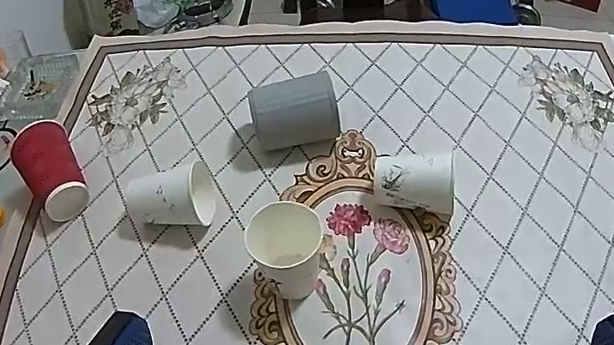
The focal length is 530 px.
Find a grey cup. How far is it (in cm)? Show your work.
Pixel: (292, 109)
Opposite edges: (252, 120), (337, 103)
Span in pixels = √((337 − 252)² + (120 − 103)²) = 87 px
Real span ≈ 10.1 cm
Distance from the camera = focal length × real span / span in pixels = 530 × 10.1 / 87 = 61.5 cm
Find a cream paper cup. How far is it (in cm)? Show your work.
Pixel: (285, 248)
Opposite edges: (278, 285), (286, 202)
Span in pixels = √((286 − 278)² + (285 − 202)²) = 83 px
Real span ≈ 7.9 cm
Distance from the camera = focal length × real span / span in pixels = 530 × 7.9 / 83 = 50.4 cm
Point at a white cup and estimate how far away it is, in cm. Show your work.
Pixel: (169, 192)
Opposite edges: (171, 169), (171, 226)
Span in pixels = 226 − 169 = 57 px
Real span ≈ 6.2 cm
Distance from the camera = focal length × real span / span in pixels = 530 × 6.2 / 57 = 57.6 cm
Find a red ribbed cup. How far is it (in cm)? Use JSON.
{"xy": [48, 169], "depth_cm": 54.7}
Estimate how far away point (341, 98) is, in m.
0.722
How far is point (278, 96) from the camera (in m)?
0.610
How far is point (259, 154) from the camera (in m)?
0.654
